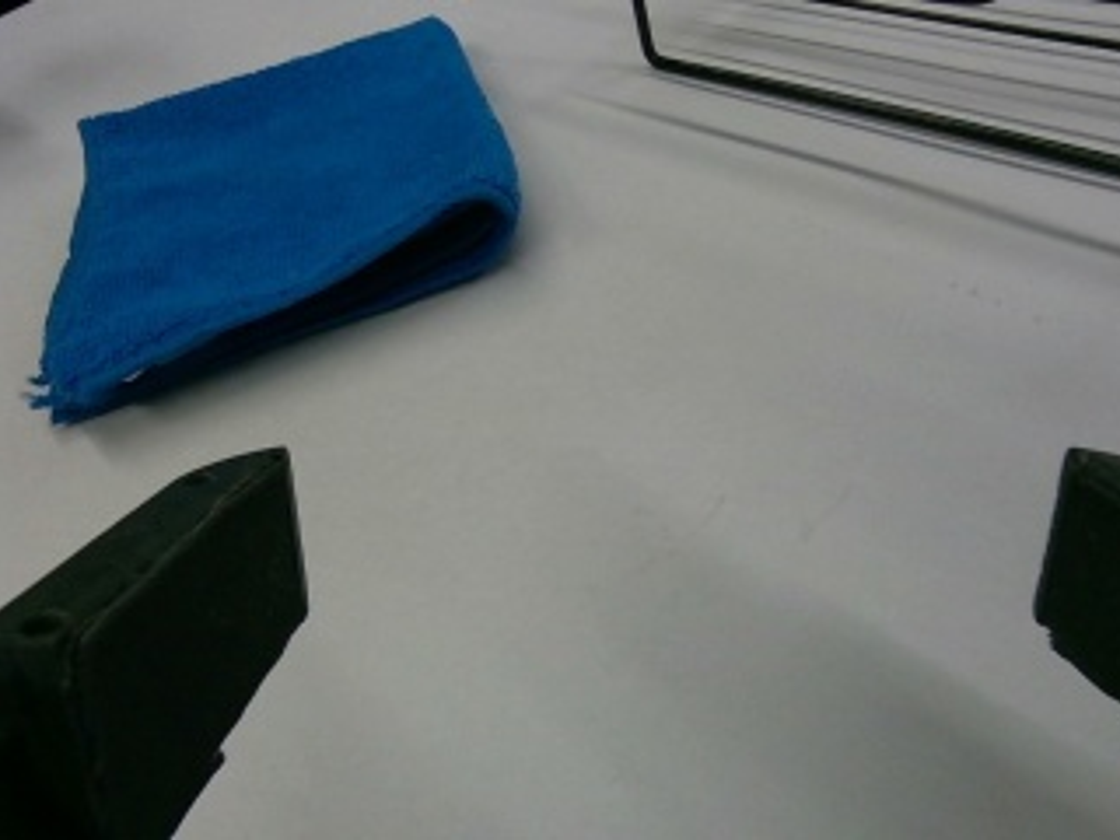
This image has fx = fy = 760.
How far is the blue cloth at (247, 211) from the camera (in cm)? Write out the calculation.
True span ≈ 15.0 cm
Edge pixels: (60, 279), (494, 122)
Apparent span = √((494 − 60)² + (279 − 122)²) = 462 px
Distance from the camera = focal length × true span ÷ apparent span = 760 × 15.0 ÷ 462 = 24.7 cm
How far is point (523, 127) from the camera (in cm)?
27.3
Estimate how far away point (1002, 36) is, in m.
0.241
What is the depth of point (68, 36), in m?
0.447
